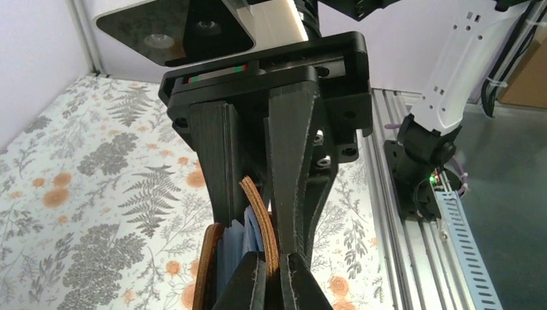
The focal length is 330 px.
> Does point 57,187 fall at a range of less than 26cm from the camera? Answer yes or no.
no
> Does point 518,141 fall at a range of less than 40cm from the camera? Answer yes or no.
no
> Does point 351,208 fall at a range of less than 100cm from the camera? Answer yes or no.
yes
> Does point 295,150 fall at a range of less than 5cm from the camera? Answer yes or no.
no
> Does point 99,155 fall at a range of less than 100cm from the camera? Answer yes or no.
yes
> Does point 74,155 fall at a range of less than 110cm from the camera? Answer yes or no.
yes
